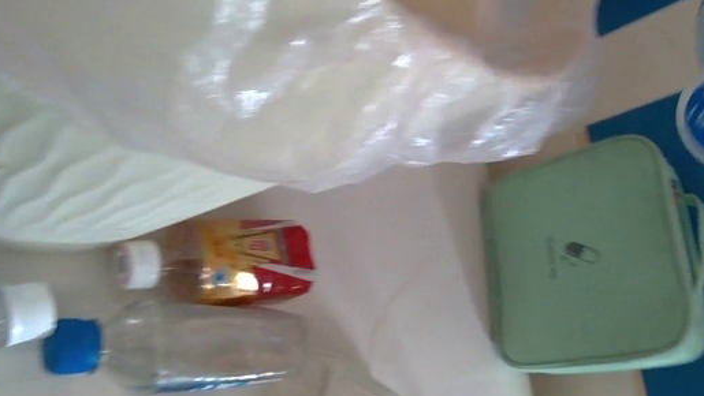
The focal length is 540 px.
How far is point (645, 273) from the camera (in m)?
0.564
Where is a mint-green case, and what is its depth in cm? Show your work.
Location: (599, 265)
Endpoints: (589, 146), (608, 370)
Apparent size = √((608 − 589)² + (370 − 146)²) = 225 px
Real size ≈ 25.8 cm
Depth = focal length × real size / apparent size = 540 × 25.8 / 225 = 61.9 cm
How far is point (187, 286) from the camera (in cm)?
33.8
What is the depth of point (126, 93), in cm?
11.6
